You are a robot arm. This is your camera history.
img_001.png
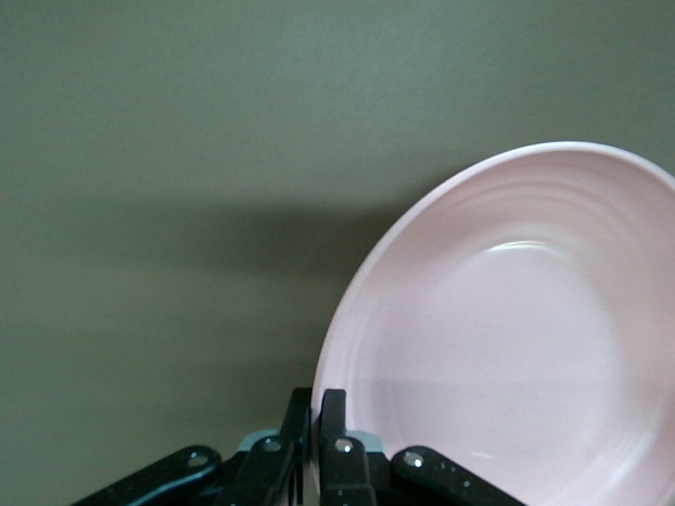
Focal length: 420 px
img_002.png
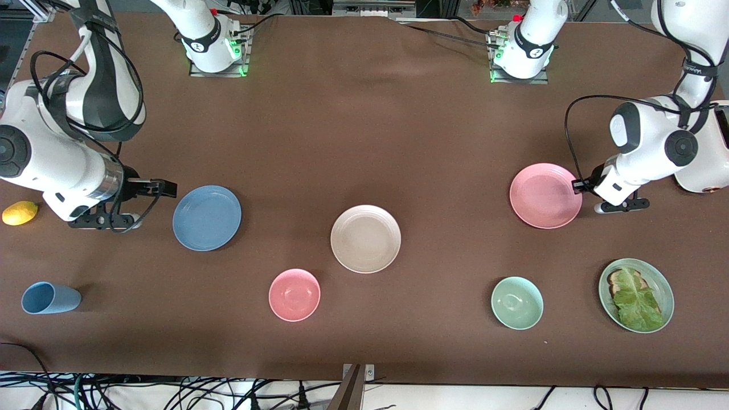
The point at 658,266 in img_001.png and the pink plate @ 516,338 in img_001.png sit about 6.8 cm from each other.
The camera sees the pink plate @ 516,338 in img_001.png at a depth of 19.2 cm.
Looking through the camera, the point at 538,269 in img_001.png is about 18.6 cm away.
